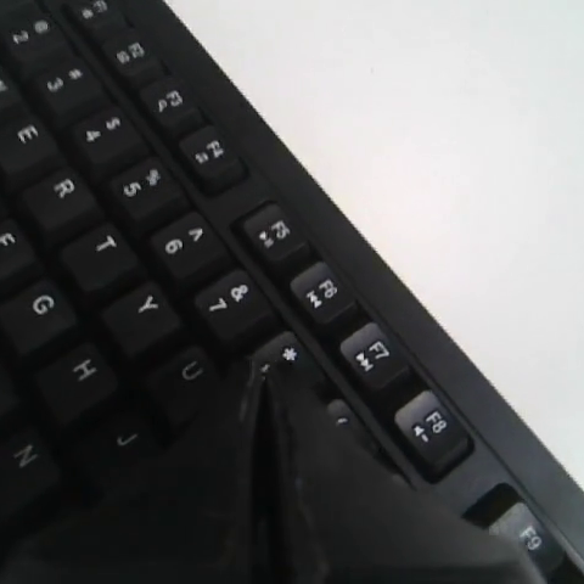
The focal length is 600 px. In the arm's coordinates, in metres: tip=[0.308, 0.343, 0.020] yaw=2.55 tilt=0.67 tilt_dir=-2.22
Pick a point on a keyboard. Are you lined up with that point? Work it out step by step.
Keyboard: pixel (97, 234)
Going straight down, the gripper lands at: (258, 439)
Offset right in the image ≈ -0.040 m
Offset up in the image ≈ 0.047 m
Image right, in the arm's axes = (cos(yaw), sin(yaw)) = (cos(2.55), sin(2.55)) = (-0.830, 0.558)
Image up, in the arm's axes = (-sin(yaw), cos(yaw)) = (-0.558, -0.830)
Move = offset right * image right + offset up * image up = -0.040 * (-0.830, 0.558) + 0.047 * (-0.558, -0.830) = (0.007, -0.061) m
New position = tip + move = (0.308, 0.343) + (0.007, -0.061) = (0.315, 0.282) m
Distance to move = sqrt(0.007^2 + (-0.061)^2) = 0.061 m
Lined up (within 0.02 m)? 0.061 >= 0.02, so no
